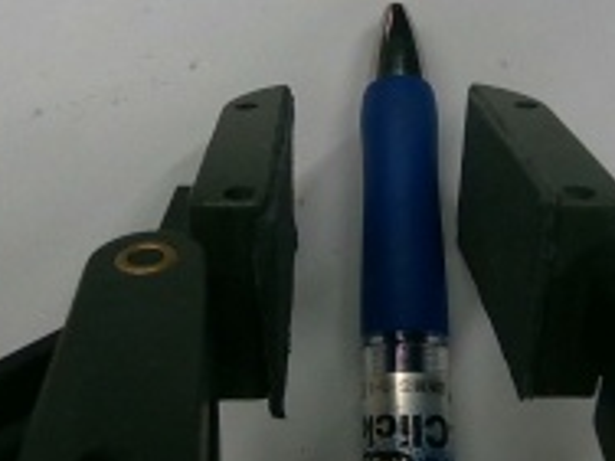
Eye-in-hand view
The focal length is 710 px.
Along the camera's viewing axis, the spot at column 475, row 246 is 9.5 centimetres out.
From where the picture was taken, the spot at column 577, row 44 is about 11.7 centimetres away.
The pen seen at column 407, row 263 appears at a camera distance of 9.6 centimetres.
